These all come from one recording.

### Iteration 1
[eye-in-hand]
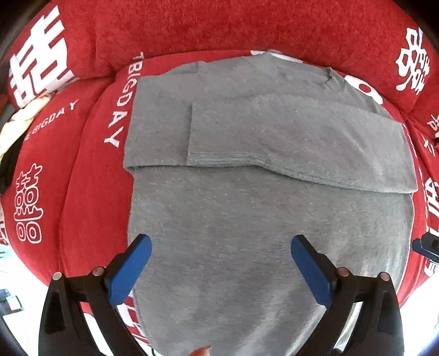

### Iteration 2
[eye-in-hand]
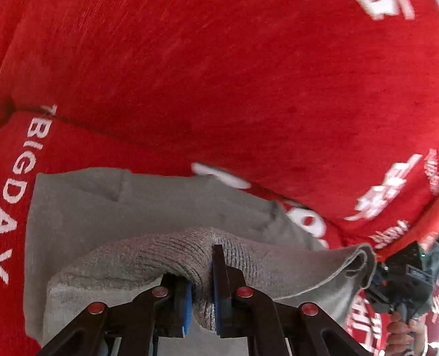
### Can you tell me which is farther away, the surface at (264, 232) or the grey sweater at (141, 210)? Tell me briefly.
That's the surface at (264, 232).

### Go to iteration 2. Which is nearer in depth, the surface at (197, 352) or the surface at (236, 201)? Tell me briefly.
The surface at (197, 352).

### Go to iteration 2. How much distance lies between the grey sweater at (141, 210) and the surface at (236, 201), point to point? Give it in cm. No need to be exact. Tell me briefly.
Around 13 cm, point to point.

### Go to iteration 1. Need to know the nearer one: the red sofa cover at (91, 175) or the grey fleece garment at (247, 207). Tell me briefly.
Going with the grey fleece garment.

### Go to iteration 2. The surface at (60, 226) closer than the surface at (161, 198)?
Yes.

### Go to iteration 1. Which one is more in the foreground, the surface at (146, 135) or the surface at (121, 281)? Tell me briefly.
The nearer one is the surface at (121, 281).

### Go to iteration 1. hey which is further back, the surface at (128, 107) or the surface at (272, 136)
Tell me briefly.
It would be the surface at (128, 107).

